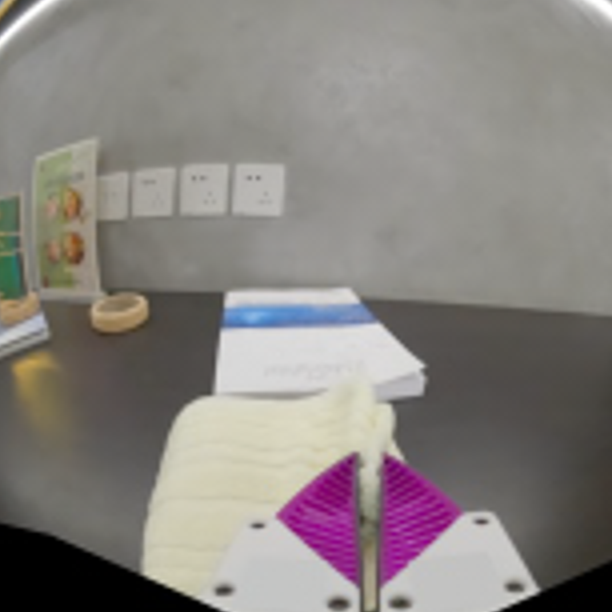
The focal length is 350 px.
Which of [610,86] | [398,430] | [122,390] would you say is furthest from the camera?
[610,86]

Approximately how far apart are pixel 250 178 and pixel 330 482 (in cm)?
54.8

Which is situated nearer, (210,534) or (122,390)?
(210,534)

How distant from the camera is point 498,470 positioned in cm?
23.5

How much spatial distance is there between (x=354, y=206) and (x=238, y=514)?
0.528 metres

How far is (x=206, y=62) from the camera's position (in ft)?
1.651

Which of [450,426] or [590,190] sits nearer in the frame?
[450,426]

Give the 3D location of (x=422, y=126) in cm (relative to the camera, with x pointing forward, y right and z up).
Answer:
(53.8, 19.3, 32.3)

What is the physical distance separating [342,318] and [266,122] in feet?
1.186

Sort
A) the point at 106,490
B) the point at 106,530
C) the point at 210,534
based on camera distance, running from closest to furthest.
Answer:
1. the point at 210,534
2. the point at 106,530
3. the point at 106,490

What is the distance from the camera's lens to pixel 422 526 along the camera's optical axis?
3.43 inches

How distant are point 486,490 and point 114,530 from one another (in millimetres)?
280

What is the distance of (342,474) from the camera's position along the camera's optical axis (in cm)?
12.2

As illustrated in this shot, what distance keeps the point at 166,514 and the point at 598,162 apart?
0.922 m

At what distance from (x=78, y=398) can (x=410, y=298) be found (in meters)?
0.570

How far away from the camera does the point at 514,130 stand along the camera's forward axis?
0.524 meters

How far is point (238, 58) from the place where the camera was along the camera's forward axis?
1.649ft

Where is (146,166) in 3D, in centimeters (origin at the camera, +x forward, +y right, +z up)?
(56.7, -30.8, 25.9)

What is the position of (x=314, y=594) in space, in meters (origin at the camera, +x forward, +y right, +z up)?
(0.062, -0.001, -0.068)

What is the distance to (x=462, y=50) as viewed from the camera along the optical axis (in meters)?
0.478

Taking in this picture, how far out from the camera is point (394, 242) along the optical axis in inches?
23.93

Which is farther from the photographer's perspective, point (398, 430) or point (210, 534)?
point (398, 430)

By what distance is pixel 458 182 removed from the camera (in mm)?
567
